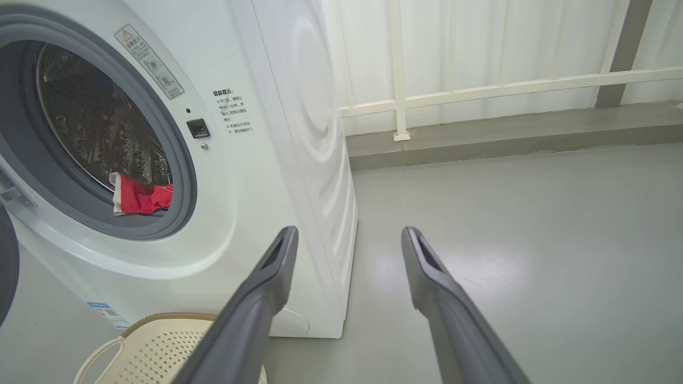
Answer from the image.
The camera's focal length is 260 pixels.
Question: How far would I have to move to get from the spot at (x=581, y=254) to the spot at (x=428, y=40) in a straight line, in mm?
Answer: About 954 millimeters.

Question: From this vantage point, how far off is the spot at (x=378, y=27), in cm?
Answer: About 106.7 centimeters.

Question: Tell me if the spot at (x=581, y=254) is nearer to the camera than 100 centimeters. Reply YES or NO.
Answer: YES.

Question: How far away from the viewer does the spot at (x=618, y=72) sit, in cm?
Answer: About 94.2 centimeters.

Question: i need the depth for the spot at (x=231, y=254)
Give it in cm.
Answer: About 41.6 centimeters.

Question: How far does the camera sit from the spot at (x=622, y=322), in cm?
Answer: About 47.6 centimeters.

